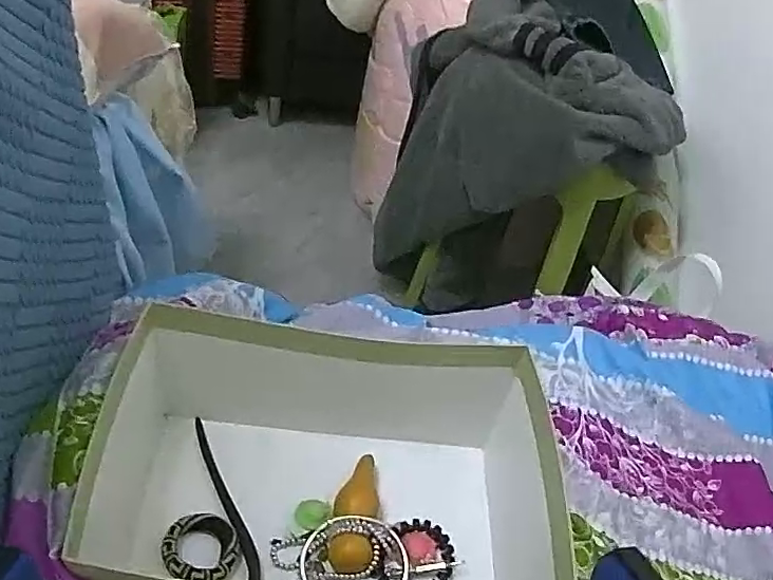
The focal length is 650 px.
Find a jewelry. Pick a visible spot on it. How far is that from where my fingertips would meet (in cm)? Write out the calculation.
Where the fingertips would meet: pixel (314, 533), depth ~ 13.1 cm
Jewelry: pixel (196, 524), depth ~ 39.2 cm
Forward = object depth - fingertip depth = 39.2 - 13.1 = 26.1 cm
Right of the fingertips ~ -7.4 cm
Down from the fingertips ~ 6.5 cm
Total distance = sqrt(forward**2 + right**2 + down**2) = sqrt(26.1**2 + (-7.4)**2 + 6.5**2) = 27.9 cm
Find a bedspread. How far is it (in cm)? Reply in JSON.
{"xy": [701, 448], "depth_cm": 47.7}
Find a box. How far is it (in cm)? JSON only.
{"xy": [455, 424], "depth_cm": 44.0}
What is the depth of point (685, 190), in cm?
94.0
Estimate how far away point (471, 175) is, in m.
0.870
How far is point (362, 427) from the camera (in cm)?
45.0
